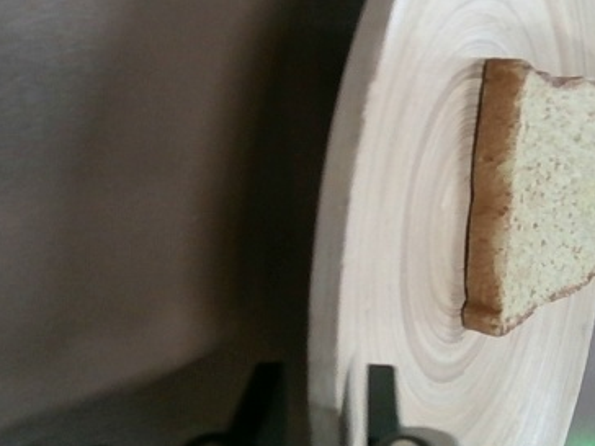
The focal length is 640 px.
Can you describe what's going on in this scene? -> A slice of bread with a brown crust rests on a round, pale wooden board with visible ring-like grain. To the left is a plain, dim brownish-grey surface with a dark shadow beside the board. Dark, blurry parts that look like gripper fingers poke in at the bottom edge.
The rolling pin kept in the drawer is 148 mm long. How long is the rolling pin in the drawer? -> 148 mm
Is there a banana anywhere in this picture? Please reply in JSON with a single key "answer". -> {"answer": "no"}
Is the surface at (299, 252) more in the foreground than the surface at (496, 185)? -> yes
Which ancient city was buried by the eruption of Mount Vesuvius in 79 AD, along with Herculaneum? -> The Roman city of Pompeii was buried by that eruption.
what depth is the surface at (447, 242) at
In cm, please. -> 25.4 centimetres
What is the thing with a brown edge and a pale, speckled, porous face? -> A slice of bread
